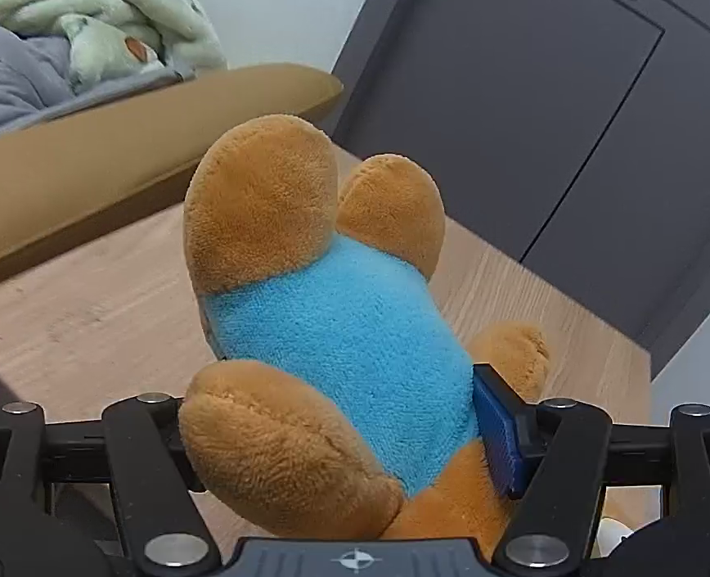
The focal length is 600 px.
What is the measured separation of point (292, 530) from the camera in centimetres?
9.9

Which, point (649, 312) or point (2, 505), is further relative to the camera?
point (649, 312)

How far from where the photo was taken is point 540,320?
0.535 m

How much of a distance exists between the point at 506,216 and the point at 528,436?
4.056 feet

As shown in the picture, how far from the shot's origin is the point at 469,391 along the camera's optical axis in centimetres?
12.4

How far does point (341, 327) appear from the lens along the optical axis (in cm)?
12.7

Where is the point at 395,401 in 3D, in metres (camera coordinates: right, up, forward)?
(0.008, -0.022, 0.120)

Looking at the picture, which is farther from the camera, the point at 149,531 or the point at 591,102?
the point at 591,102

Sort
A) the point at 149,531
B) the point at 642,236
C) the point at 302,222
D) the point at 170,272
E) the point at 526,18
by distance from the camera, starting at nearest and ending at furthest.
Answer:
the point at 149,531
the point at 302,222
the point at 170,272
the point at 526,18
the point at 642,236

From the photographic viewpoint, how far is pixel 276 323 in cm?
12.8

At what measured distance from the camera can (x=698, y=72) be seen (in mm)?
1015

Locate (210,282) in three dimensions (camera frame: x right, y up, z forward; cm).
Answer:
(-3.2, 0.1, 13.4)

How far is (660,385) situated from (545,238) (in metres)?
0.416

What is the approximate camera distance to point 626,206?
46.79 inches

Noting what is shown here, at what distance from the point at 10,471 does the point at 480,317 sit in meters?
0.444

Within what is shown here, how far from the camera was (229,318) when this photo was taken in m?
0.133

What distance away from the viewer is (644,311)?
1.277 m

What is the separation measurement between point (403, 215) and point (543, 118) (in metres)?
1.125

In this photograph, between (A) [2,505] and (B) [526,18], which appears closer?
(A) [2,505]

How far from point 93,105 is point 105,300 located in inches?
16.01

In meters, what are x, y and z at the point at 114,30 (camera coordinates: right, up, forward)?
(-0.347, 0.361, 0.773)

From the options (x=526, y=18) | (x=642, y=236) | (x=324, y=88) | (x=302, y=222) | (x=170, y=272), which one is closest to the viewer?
(x=302, y=222)

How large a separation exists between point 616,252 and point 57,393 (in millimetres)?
1208
